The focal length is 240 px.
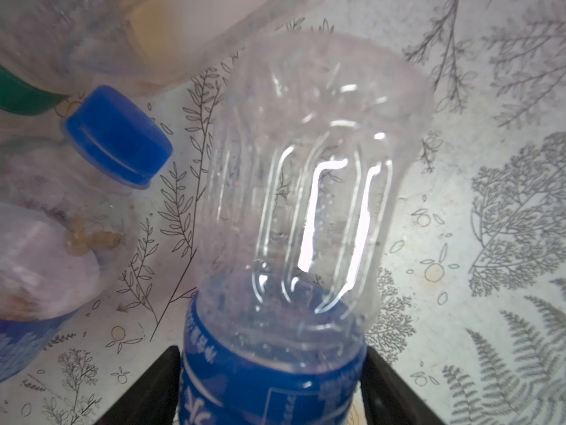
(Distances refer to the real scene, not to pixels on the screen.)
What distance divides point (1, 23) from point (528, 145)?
18.6 cm

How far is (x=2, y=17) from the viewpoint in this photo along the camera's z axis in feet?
0.185

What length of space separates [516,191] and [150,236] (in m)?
0.175

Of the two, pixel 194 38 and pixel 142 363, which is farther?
pixel 142 363

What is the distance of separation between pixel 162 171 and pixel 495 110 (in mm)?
152

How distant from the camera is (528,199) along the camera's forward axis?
0.115 m

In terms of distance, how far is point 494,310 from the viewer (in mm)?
122

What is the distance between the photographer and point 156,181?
0.376 ft

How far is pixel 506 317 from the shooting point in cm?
12.3

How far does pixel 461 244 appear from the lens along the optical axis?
0.118m

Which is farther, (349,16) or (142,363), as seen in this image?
(142,363)

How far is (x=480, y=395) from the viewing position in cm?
12.9

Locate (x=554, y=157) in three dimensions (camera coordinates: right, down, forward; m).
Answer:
(0.119, -0.022, 0.112)

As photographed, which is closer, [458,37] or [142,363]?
[458,37]

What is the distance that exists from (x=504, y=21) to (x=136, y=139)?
150 mm

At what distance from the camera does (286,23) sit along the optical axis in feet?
0.346

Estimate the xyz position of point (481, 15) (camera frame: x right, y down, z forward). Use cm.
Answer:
(8.1, -7.5, 10.5)

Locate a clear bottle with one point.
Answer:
(309, 205)
